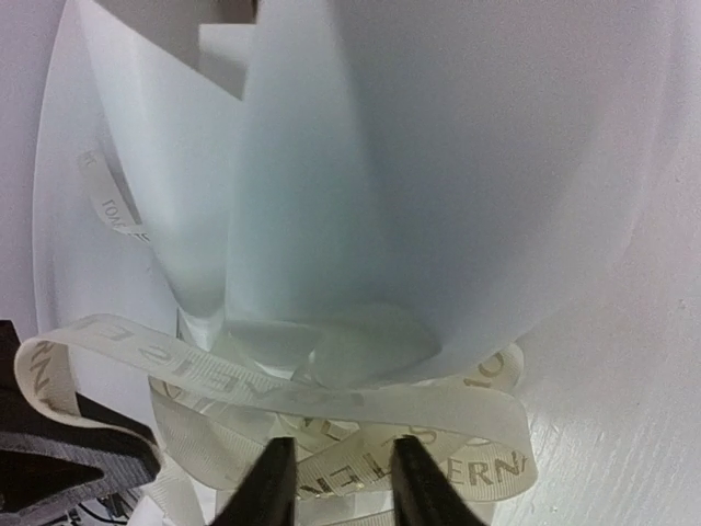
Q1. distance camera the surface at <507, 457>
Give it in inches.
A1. ~4.2 in.

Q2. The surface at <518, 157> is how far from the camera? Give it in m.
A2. ~0.112 m.

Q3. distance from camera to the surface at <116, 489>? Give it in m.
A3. ~0.086 m.

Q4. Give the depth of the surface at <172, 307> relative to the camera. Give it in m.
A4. ~0.217 m.

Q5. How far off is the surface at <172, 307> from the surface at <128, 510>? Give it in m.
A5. ~0.282 m.

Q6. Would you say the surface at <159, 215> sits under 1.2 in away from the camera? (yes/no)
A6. No.

